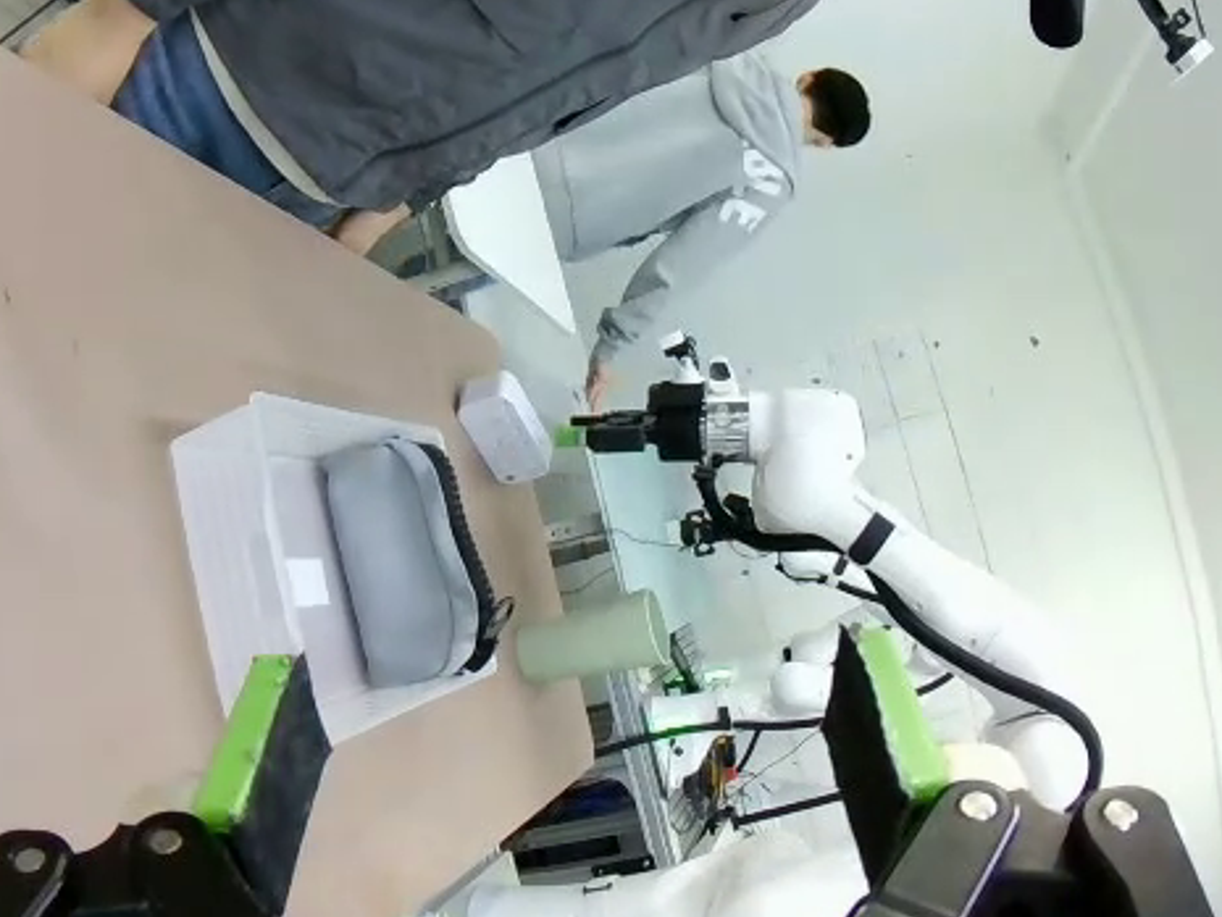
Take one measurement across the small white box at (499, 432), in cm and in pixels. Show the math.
Actual size ~ 7.9 cm
Edge pixels: (476, 445), (534, 413)
Size in the image = sqrt((534 - 476)**2 + (445 - 413)**2) = 66 px
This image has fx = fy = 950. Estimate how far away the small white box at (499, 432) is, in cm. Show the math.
Distance from the camera = focal length * actual size / size in the image = 950 * 7.9 / 66 = 113.7 cm
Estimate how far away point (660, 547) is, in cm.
230.5
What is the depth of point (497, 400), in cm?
107.8
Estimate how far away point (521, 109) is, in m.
0.806
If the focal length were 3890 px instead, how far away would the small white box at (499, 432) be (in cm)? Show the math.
Distance from the camera = focal length * actual size / size in the image = 3890 * 7.9 / 66 = 465.6 cm
